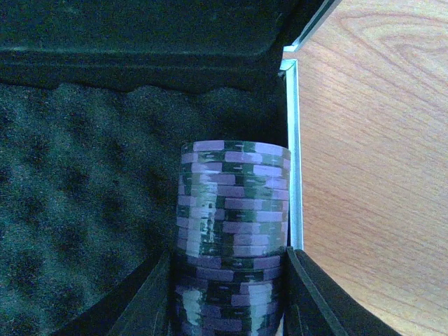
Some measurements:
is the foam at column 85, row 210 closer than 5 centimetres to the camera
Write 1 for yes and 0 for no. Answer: 0
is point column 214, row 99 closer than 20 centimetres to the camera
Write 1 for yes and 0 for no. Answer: 1
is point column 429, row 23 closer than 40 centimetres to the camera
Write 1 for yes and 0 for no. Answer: 1
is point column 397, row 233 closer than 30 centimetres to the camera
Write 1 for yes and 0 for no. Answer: 1
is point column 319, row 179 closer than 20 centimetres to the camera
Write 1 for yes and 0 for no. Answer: 1
